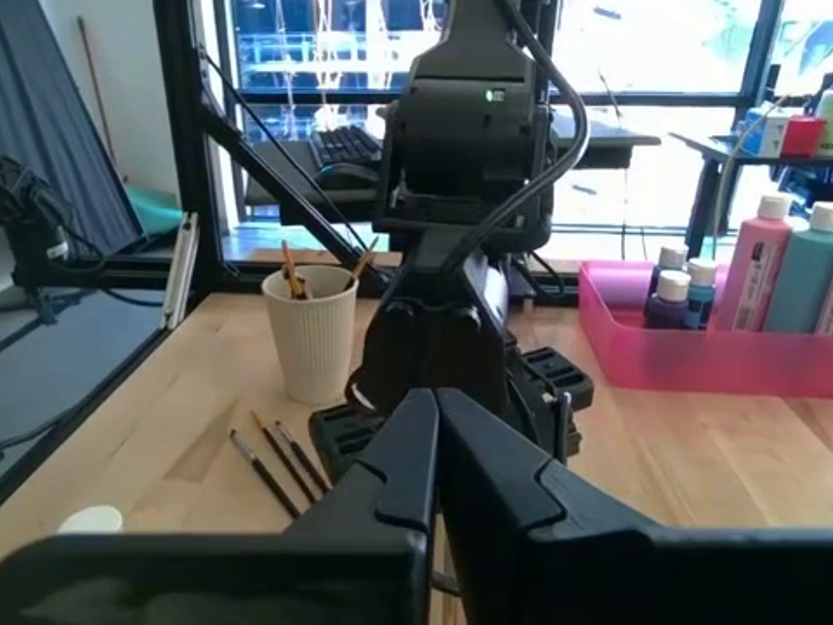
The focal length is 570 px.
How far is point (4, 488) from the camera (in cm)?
40.5
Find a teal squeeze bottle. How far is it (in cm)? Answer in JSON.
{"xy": [816, 245], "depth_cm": 51.3}
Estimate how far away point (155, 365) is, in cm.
57.3
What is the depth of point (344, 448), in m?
0.319
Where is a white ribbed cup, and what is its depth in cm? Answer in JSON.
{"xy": [311, 322], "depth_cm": 46.7}
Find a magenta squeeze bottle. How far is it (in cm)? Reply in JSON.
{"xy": [766, 231], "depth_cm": 55.0}
